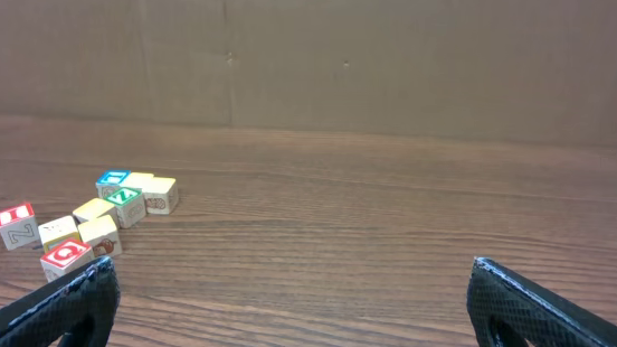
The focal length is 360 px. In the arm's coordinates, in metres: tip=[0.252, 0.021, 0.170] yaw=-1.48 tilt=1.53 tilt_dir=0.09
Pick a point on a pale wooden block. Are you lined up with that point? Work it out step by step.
Pale wooden block: pixel (17, 224)
Where the gripper would land if lowered vertically: below the image
Offset right in the image ≈ -0.272 m
Offset up in the image ≈ 0.212 m
Image right, in the arm's axes = (cos(yaw), sin(yaw)) = (cos(-1.48), sin(-1.48)) = (0.091, -0.996)
Image up, in the arm's axes = (-sin(yaw), cos(yaw)) = (0.996, 0.091)
Move = offset right × image right + offset up × image up = -0.272 × (0.091, -0.996) + 0.212 × (0.996, 0.091) = (0.186, 0.290) m
Target = tip + move = (0.252, 0.021) + (0.186, 0.290) = (0.438, 0.311) m
Distance to move = √(0.186² + 0.290²) = 0.345 m
Lined up (within 0.02 m)? 0.345 ≥ 0.02, so no
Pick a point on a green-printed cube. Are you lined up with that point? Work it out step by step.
Green-printed cube: pixel (129, 200)
Where the gripper would land if lowered vertically: below the image
Offset right in the image ≈ -0.176 m
Offset up in the image ≈ 0.252 m
Image right, in the arm's axes = (cos(yaw), sin(yaw)) = (cos(-1.48), sin(-1.48)) = (0.091, -0.996)
Image up, in the arm's axes = (-sin(yaw), cos(yaw)) = (0.996, 0.091)
Move = offset right × image right + offset up × image up = -0.176 × (0.091, -0.996) + 0.252 × (0.996, 0.091) = (0.235, 0.198) m
Target = tip + move = (0.252, 0.021) + (0.235, 0.198) = (0.487, 0.219) m
Distance to move = √(0.235² + 0.198²) = 0.307 m
Lined up (within 0.02 m)? 0.307 ≥ 0.02, so no
